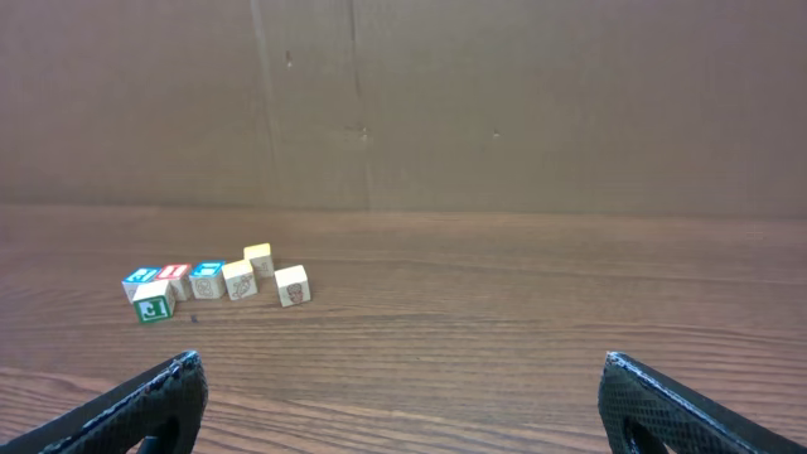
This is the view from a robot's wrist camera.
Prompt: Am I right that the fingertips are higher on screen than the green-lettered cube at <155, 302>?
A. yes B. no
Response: B

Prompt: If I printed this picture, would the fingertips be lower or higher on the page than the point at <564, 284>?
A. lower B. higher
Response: A

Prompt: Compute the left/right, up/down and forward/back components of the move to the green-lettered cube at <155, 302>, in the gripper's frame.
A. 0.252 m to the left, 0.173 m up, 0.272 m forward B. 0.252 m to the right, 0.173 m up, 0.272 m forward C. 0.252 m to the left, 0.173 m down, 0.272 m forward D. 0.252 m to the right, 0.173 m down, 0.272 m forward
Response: C

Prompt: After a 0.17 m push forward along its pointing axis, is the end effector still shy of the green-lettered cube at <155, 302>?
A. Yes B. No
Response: A

